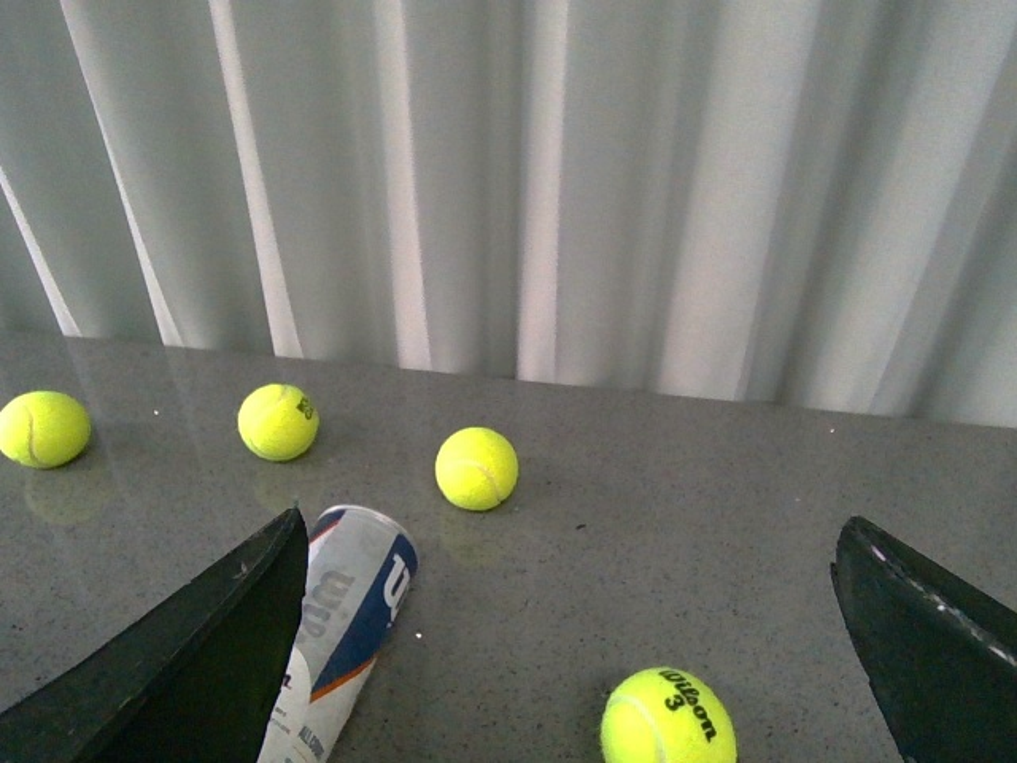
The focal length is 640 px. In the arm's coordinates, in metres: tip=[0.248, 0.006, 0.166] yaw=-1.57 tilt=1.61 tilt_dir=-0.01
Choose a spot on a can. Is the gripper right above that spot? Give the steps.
Can: at (361, 557)
Where the gripper would land: below the image
Offset right in the image ≈ -0.102 m
Offset up in the image ≈ 0.217 m
Image right, in the arm's axes = (cos(yaw), sin(yaw)) = (cos(-1.57), sin(-1.57)) = (0.001, -1.000)
Image up, in the arm's axes = (-sin(yaw), cos(yaw)) = (1.000, 0.001)
Move = offset right · image right + offset up · image up = -0.102 · (0.001, -1.000) + 0.217 · (1.000, 0.001) = (0.217, 0.102) m
Goal = tip + move = (0.248, 0.006) + (0.217, 0.102) = (0.465, 0.108) m
Length of the move = √(0.217² + 0.102²) = 0.240 m
Lined up (within 0.02 m)? 0.240 ≥ 0.02, so no
